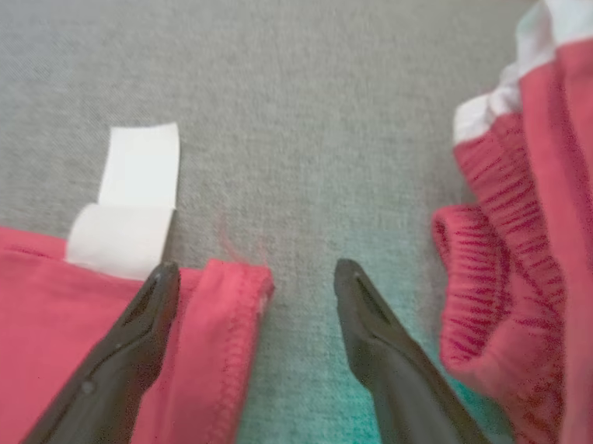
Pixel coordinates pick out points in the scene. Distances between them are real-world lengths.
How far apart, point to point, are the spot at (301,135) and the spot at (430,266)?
6.5 centimeters.
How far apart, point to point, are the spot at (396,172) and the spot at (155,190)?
8.5 centimeters.
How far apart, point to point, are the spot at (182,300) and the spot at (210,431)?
3.4 centimeters.
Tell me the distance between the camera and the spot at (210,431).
8.3 centimeters.
